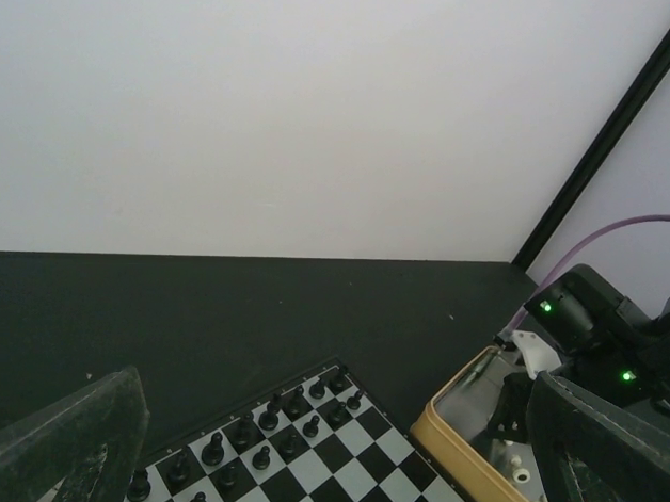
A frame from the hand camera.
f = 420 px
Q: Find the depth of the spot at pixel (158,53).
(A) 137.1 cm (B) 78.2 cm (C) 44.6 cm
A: (C) 44.6 cm
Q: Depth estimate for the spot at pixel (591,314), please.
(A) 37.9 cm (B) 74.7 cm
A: (A) 37.9 cm
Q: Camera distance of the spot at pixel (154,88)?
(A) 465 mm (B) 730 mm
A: (A) 465 mm
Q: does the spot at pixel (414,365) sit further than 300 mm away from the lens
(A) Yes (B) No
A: (A) Yes
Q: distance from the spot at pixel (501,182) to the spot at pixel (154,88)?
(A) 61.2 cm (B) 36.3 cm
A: (A) 61.2 cm
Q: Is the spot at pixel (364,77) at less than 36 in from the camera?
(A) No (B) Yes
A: (B) Yes
